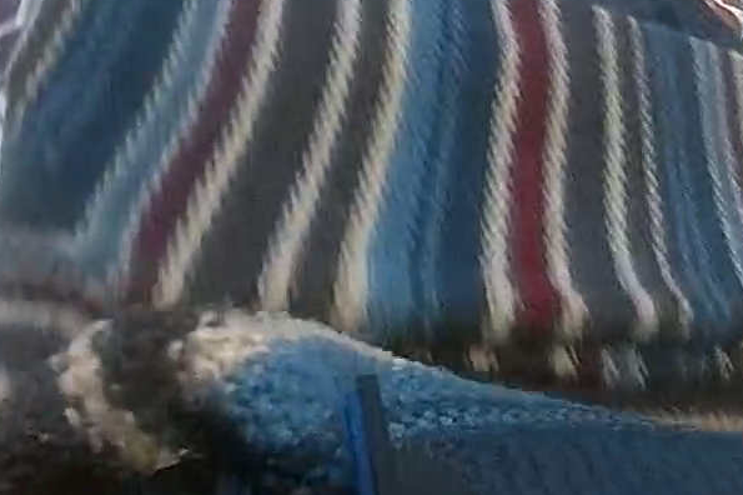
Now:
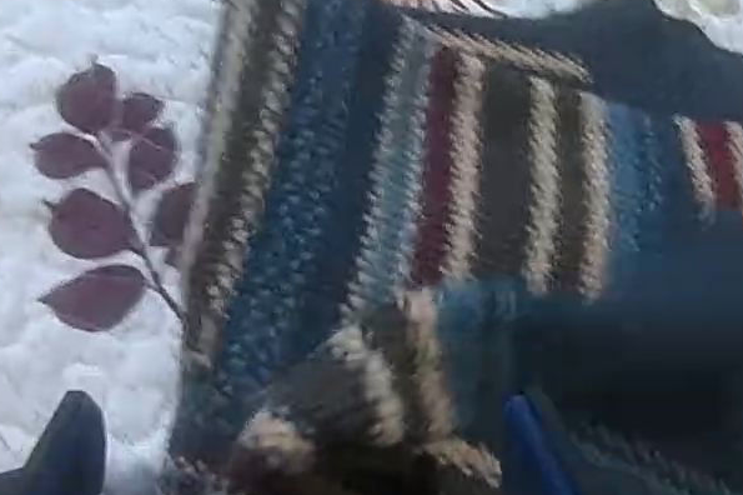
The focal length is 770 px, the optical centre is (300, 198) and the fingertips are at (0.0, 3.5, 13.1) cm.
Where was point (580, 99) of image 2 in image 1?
out of view
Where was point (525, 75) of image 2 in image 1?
out of view
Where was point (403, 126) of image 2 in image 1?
out of view
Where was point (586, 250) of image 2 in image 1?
[385, 77]
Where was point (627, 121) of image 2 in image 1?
out of view
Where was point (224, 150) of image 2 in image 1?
out of view
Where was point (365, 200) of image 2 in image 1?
[174, 22]
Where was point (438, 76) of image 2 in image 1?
out of view
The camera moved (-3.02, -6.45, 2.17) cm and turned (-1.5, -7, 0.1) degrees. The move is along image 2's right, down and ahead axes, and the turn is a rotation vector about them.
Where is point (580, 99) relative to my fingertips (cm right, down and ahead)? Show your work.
Match in image 1: out of view, so can't triangulate
Estimated depth ≈ 26.6 cm
Right of the camera ≈ 10.2 cm
Down from the camera ≈ -3.6 cm
Offset = (right, down, depth) − fingertips = (10.2, -3.6, 26.6) − (0.0, 3.5, 13.1) = (10.2, -7.1, 13.5) cm
Would the fingertips close on that exact spot? no
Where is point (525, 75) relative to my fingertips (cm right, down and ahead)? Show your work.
Match in image 1: out of view, so can't triangulate
Estimated depth ≈ 26.8 cm
Right of the camera ≈ 8.1 cm
Down from the camera ≈ -4.4 cm
Offset = (right, down, depth) − fingertips = (8.1, -4.4, 26.8) − (0.0, 3.5, 13.1) = (8.1, -7.9, 13.7) cm
Would the fingertips close on that exact spot? no
